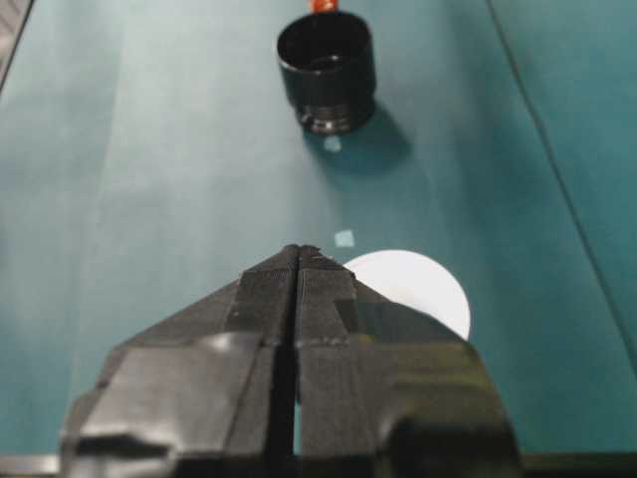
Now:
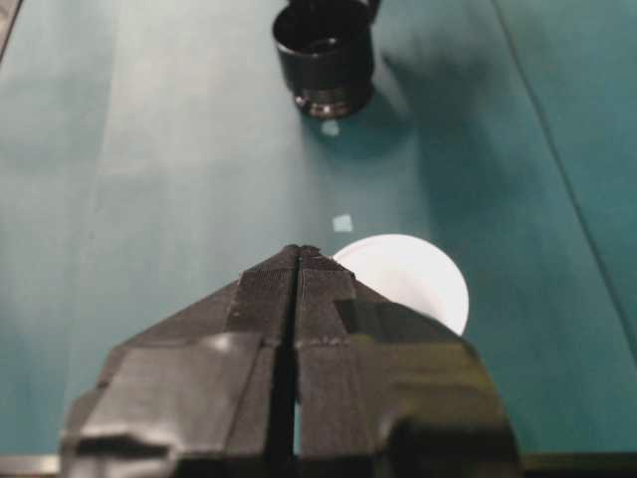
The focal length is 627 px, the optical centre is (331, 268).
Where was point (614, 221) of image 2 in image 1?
[615, 237]
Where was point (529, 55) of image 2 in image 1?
[529, 71]
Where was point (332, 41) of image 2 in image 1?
[334, 58]
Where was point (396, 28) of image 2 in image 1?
[398, 45]
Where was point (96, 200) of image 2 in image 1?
[99, 215]
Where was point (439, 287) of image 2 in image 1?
[440, 303]
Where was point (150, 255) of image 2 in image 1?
[153, 269]
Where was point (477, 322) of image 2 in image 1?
[479, 338]
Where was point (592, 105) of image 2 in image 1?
[593, 121]
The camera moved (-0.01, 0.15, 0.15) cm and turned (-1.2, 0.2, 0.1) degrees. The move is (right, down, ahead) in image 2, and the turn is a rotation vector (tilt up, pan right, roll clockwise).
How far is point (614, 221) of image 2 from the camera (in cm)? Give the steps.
Same point in image 1: (615, 237)
Lens distortion: small
With the camera's turn undone = (615, 237) rotated by (1.2, -0.2, -0.1) degrees = (613, 223)
Shift in y = 223 - 221 = 2 px, too small to triangulate
Depth by eye ≈ 39.6 cm
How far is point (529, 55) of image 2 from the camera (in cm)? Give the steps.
Same point in image 1: (529, 71)
Lens distortion: small
With the camera's turn undone = (529, 71) rotated by (1.2, -0.2, -0.1) degrees = (528, 56)
Shift in x = 528 - 529 = -1 px, too small to triangulate
Depth by eye ≈ 49.6 cm
